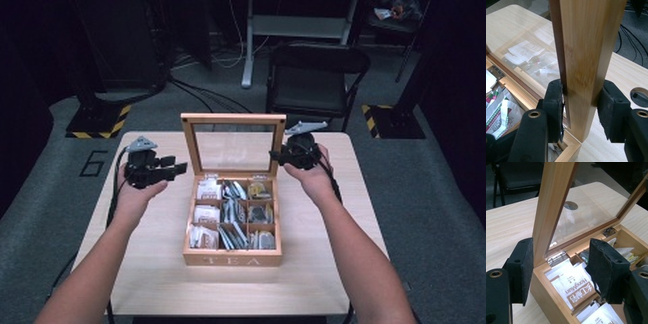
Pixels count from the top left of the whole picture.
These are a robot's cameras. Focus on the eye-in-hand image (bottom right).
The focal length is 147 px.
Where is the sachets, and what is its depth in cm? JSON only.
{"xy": [574, 289], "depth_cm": 21.5}
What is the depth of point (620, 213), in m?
0.29
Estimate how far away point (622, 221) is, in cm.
46.0
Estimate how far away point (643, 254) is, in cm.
29.0
